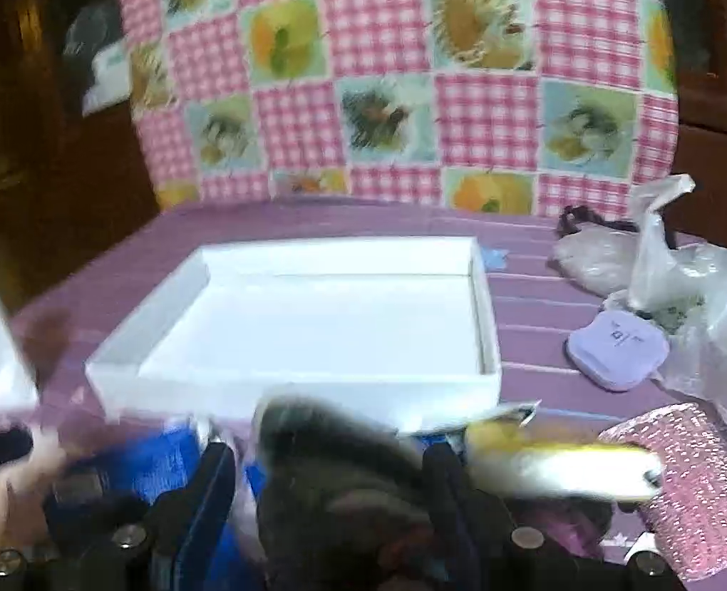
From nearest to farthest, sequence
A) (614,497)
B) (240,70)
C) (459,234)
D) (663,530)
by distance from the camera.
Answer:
(614,497), (663,530), (459,234), (240,70)

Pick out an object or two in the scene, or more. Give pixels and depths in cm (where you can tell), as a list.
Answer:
- white tray (302, 383): 22.9 cm
- dark grey plush toy (331, 515)

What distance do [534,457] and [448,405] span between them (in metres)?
0.099

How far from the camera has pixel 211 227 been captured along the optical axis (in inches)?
23.55

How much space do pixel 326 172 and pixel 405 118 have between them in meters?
0.139

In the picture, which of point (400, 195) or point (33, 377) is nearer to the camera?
point (33, 377)

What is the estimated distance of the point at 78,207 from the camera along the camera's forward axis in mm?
800

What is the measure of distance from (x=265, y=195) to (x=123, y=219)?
1.158ft

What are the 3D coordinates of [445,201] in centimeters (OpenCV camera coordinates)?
(10.9, -12.6, 56.8)

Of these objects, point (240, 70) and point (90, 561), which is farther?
point (240, 70)

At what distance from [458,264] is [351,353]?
0.142 meters

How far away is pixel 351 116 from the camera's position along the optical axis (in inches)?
21.04

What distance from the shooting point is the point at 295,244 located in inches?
15.97

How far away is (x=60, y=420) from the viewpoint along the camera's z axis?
26.5 centimetres

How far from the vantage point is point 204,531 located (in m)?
0.077

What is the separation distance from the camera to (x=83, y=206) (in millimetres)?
793

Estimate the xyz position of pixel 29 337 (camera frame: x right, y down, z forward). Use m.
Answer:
(-0.375, 0.037, 0.388)

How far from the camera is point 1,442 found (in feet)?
0.487
